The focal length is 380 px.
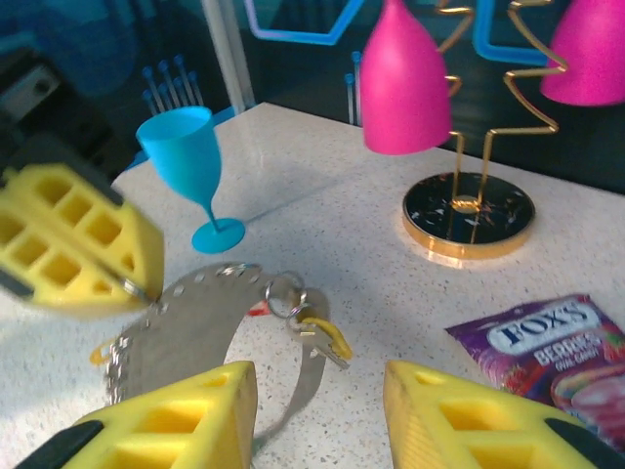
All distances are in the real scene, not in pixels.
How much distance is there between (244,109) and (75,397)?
2.374 feet

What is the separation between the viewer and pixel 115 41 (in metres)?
0.689

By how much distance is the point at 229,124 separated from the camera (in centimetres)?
81.8

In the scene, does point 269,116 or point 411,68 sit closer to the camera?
point 411,68

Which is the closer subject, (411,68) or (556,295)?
(411,68)

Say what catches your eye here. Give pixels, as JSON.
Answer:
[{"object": "small split ring", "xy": [283, 298]}, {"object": "keyring", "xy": [195, 322]}, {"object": "yellow-headed key", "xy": [339, 340]}]

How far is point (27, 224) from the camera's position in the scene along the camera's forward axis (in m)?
0.134

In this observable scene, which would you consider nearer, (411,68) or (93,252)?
(93,252)

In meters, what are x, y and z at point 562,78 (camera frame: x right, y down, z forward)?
(0.249, -0.160, 0.379)

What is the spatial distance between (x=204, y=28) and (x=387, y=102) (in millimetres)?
653

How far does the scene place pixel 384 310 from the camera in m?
0.395

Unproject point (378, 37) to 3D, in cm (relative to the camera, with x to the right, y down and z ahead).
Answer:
(5.3, -16.4, 31.0)

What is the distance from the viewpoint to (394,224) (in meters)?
0.496

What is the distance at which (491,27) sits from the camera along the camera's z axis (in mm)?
489

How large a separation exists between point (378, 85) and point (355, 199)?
24.2 cm

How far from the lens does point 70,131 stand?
173 mm

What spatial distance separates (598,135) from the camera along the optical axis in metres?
0.471

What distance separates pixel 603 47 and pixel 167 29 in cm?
72.4
